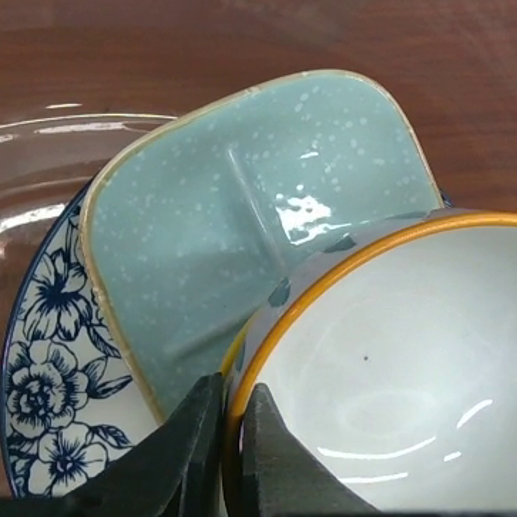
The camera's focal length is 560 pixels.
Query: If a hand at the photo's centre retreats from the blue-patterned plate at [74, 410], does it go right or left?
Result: Right.
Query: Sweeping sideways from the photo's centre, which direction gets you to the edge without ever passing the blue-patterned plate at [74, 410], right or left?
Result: Right.
